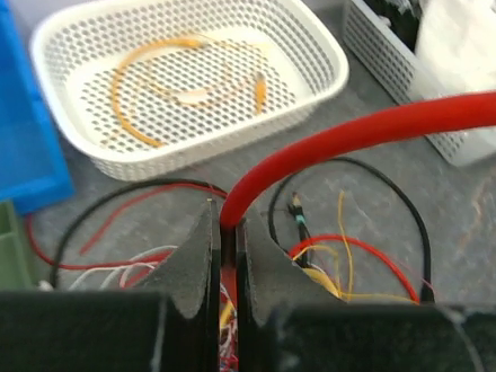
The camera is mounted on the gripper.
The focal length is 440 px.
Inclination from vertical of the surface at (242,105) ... 88°
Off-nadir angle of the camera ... 32°
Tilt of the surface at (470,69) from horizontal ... 36°
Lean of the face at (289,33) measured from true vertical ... 11°
